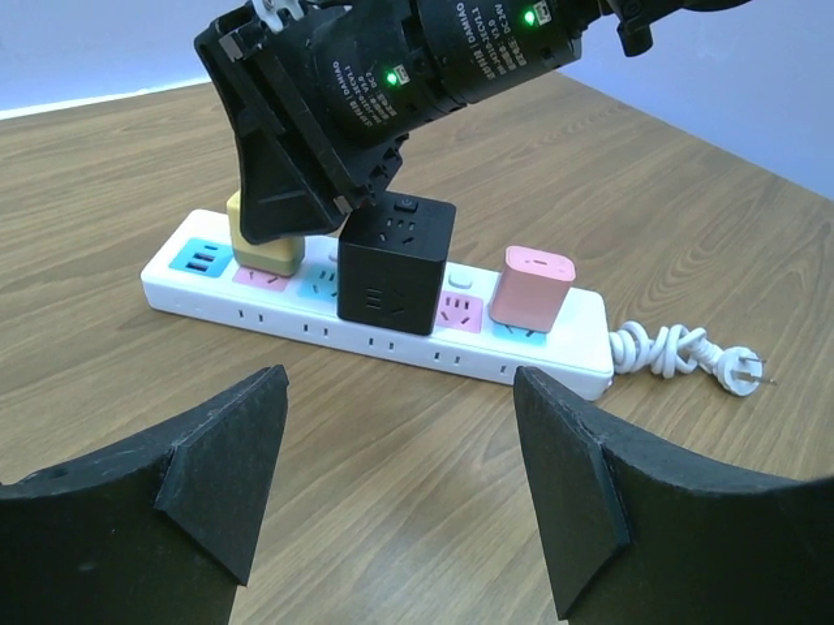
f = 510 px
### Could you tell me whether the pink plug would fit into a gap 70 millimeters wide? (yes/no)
Yes

